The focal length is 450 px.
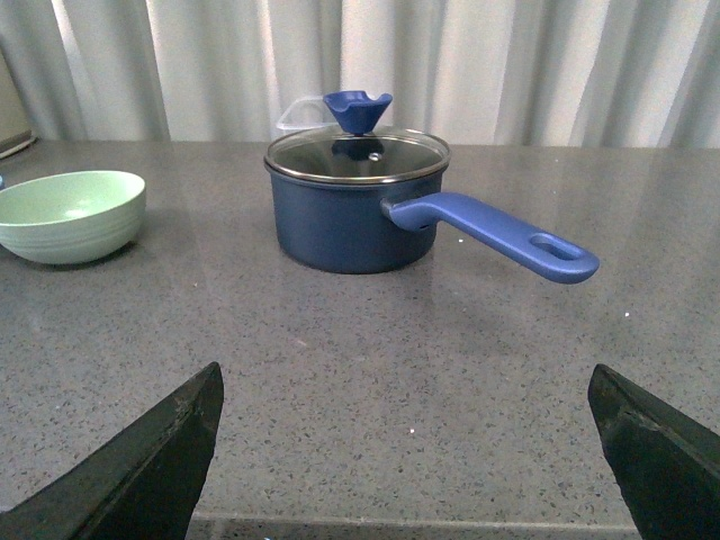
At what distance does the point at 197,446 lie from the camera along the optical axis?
0.086m

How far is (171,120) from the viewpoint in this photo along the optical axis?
781 mm

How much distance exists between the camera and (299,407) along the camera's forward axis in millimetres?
264

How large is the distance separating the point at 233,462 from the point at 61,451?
9.5 cm

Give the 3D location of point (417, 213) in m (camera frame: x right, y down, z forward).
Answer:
(0.040, -0.044, 0.315)

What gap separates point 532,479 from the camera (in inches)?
8.82

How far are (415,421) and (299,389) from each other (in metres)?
0.073

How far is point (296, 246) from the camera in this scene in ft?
1.330

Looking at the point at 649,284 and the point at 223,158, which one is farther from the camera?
the point at 223,158

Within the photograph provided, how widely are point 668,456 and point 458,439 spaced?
17.8 centimetres

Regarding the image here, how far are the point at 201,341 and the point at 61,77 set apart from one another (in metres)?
0.702

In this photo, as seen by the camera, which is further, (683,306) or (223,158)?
(223,158)

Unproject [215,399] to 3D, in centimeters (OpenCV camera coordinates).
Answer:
(-3.1, 2.6, 9.5)

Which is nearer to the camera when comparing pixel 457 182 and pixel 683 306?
pixel 683 306

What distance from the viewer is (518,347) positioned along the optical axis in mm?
312

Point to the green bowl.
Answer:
(70,214)

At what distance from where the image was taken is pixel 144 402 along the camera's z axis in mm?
268

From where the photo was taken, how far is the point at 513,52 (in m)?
0.699

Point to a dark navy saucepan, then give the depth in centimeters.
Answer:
(354, 203), 35.4 centimeters
